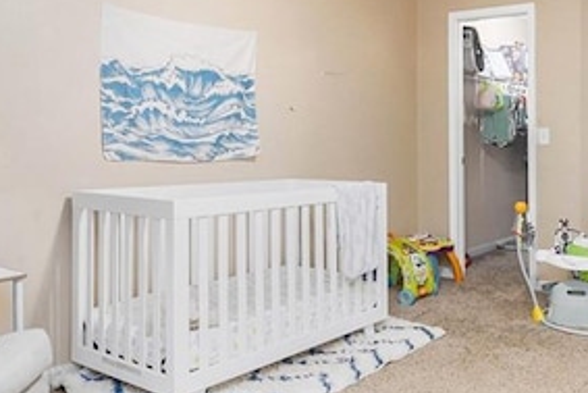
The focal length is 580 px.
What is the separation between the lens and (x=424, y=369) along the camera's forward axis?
256cm

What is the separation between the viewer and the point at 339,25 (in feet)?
12.6

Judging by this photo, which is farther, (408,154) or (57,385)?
(408,154)

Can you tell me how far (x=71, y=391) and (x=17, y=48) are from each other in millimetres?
1380

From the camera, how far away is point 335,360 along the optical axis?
2.68 meters

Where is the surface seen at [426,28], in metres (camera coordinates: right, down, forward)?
(1.05, -1.31, 4.36)

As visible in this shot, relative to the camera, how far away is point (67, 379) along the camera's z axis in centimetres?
261

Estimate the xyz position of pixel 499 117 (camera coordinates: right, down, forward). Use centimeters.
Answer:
(185, -71, 493)

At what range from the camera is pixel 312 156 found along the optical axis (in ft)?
12.2

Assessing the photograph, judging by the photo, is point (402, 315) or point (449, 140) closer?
point (402, 315)

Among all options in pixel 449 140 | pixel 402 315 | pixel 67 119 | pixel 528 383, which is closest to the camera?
pixel 528 383

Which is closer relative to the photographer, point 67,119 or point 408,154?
point 67,119

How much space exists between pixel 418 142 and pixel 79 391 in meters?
2.90

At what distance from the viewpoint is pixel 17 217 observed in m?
2.62

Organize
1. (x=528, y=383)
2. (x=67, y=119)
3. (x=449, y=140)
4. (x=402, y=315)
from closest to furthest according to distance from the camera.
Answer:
1. (x=528, y=383)
2. (x=67, y=119)
3. (x=402, y=315)
4. (x=449, y=140)

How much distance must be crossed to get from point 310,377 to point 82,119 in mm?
1501

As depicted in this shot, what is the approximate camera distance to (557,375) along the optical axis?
93.2 inches

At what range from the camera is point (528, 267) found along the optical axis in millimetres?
4133

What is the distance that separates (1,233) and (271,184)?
4.37 feet

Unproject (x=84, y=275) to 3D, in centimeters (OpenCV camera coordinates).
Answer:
(-85, 33, 271)

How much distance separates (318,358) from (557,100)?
93.0 inches

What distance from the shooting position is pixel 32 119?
8.64ft

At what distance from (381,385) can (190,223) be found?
103 cm
